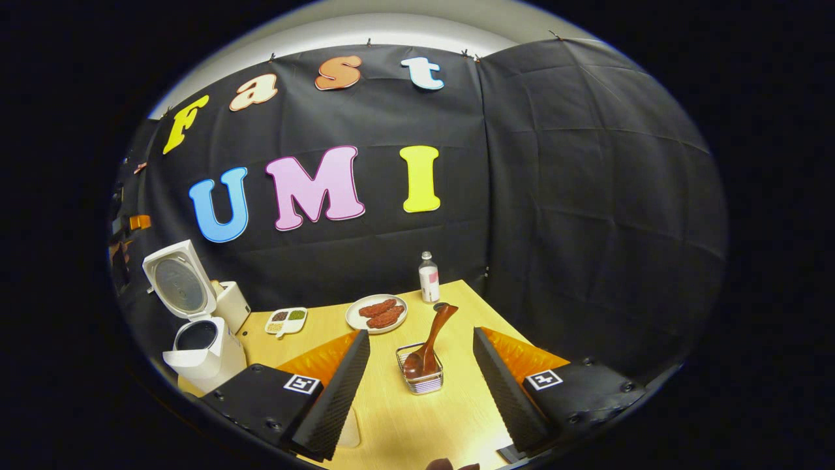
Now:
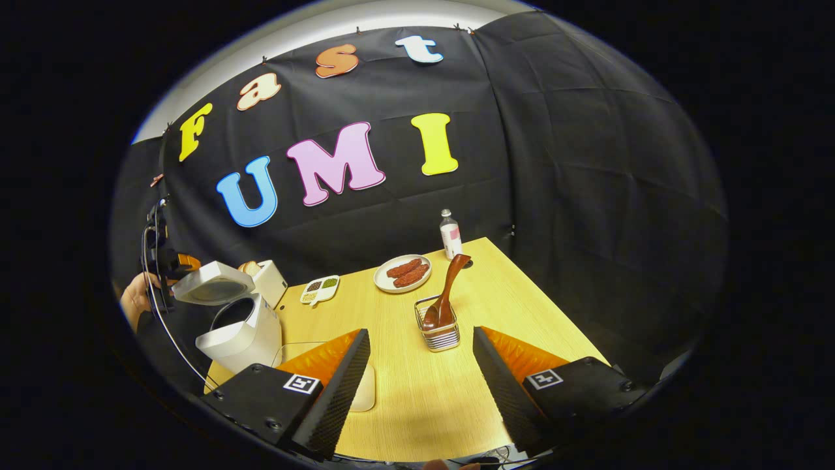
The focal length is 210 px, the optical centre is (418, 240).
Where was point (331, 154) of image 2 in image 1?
[312, 177]
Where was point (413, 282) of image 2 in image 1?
[388, 324]
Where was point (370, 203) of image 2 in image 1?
[345, 235]
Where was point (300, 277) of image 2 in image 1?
[264, 304]
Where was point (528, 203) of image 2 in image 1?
[505, 245]
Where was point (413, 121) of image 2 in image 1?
[402, 152]
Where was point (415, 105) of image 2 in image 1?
[407, 134]
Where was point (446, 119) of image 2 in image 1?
[435, 153]
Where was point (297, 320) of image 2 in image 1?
[262, 350]
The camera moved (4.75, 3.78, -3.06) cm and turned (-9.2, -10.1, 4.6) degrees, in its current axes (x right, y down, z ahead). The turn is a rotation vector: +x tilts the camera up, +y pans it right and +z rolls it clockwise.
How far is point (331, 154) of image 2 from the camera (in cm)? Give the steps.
In image 1: (312, 177)
Lens distortion: too large to triangulate
Depth by eye ≈ 70.5 cm
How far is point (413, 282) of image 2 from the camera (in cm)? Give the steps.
In image 1: (388, 324)
Lens distortion: too large to triangulate
Depth by eye ≈ 62.8 cm
